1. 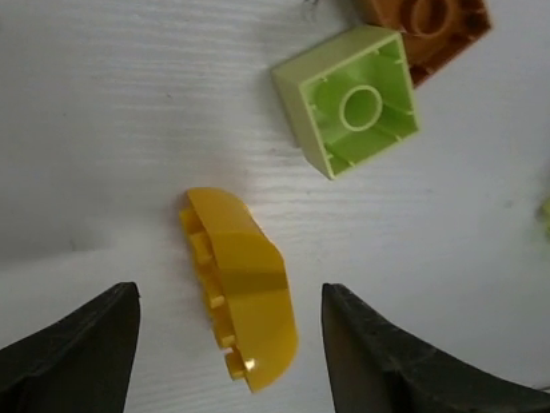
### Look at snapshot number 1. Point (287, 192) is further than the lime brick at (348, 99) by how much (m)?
0.024 m.

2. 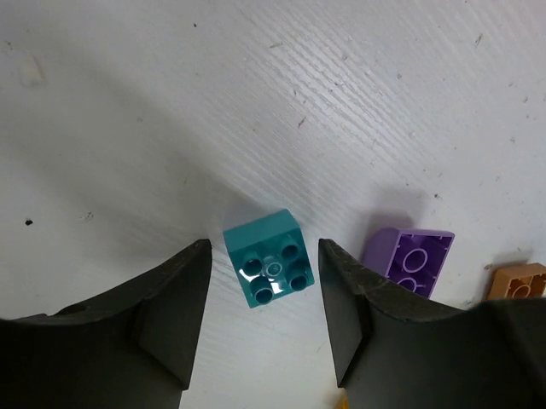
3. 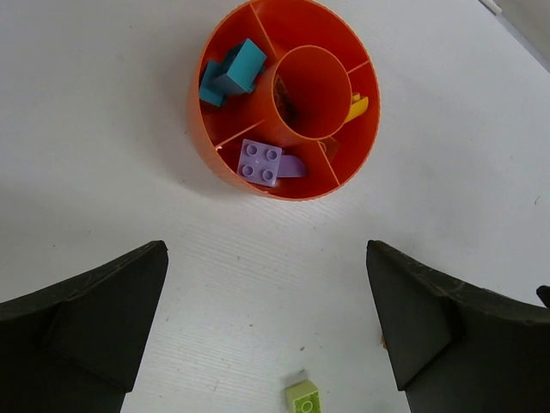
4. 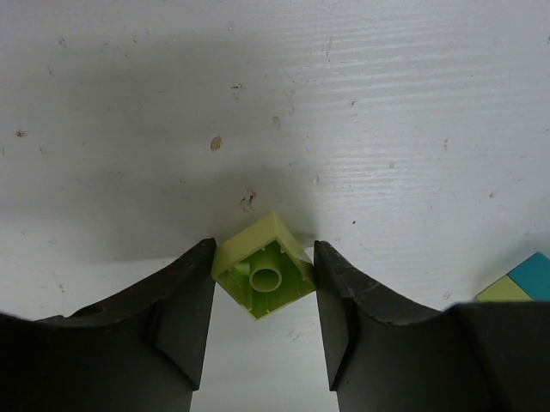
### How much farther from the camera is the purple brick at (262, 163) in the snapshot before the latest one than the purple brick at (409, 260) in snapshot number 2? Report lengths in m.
0.099 m.

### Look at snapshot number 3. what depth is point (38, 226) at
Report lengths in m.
0.274 m.

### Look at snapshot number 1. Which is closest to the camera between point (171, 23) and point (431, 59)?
Point (171, 23).

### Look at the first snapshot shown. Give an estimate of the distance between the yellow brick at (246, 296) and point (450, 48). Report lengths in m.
0.098 m.

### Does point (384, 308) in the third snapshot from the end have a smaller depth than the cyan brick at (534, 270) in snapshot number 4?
Yes.

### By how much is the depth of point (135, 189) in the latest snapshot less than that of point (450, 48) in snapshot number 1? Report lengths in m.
0.029 m.

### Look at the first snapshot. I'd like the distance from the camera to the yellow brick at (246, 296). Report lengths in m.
0.151 m.

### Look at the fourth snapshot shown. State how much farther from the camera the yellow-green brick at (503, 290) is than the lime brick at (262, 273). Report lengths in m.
0.032 m.

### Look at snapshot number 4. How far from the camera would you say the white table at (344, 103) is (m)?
0.127 m.

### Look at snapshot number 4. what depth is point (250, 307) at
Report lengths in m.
0.143 m.

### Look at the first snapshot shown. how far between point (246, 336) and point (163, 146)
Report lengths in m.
0.062 m.

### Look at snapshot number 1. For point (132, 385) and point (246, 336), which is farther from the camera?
Point (132, 385).

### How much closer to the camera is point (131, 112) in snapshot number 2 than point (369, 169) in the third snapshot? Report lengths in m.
0.269 m.

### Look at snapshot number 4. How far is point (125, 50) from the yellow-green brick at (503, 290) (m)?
0.202 m.

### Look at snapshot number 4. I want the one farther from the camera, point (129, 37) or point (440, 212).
Point (440, 212).

